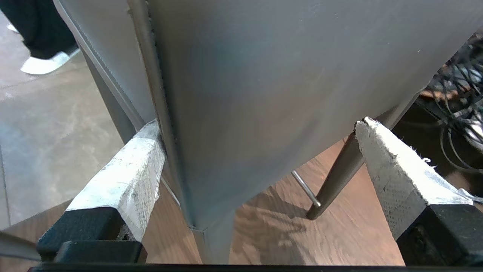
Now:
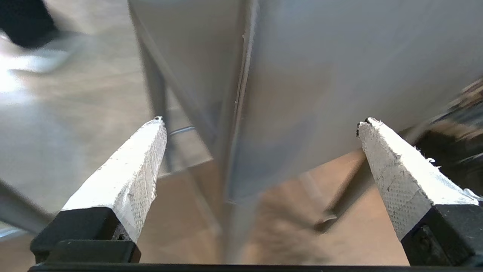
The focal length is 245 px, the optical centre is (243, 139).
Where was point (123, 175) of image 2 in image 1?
on the gripper
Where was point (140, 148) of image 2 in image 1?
on the gripper
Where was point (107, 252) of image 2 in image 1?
on the gripper
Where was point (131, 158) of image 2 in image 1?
on the gripper
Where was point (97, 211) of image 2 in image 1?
on the gripper
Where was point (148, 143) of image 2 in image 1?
on the gripper
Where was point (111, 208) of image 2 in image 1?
on the gripper
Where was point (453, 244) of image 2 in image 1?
on the gripper
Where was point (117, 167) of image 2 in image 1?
on the gripper
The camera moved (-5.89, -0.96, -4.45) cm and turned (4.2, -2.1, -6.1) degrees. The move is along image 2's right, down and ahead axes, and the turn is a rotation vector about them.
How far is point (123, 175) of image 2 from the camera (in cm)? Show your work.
In image 1: it moves with the camera, so can't triangulate
Depth by eye ≈ 8.4 cm
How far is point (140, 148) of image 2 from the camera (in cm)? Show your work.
In image 1: it moves with the camera, so can't triangulate
Depth by eye ≈ 9.9 cm
